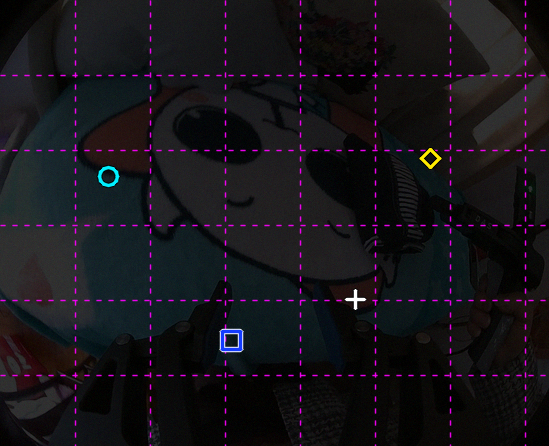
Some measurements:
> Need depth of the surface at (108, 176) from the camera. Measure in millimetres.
Along the camera's viewing axis, the surface at (108, 176) is 146 millimeters out.
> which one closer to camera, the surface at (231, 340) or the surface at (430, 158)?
Of the surface at (231, 340) and the surface at (430, 158), the one in front from the camera's view is the surface at (231, 340).
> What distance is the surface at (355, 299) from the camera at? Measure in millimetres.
The surface at (355, 299) appears at a camera distance of 205 millimeters.
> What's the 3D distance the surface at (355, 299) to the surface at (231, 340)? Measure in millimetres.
Measured in 3D, the distance from the surface at (355, 299) to the surface at (231, 340) is 133 millimeters.
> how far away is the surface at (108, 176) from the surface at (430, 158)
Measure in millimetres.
A string stretched from the surface at (430, 158) to the surface at (108, 176) would measure 722 millimeters.
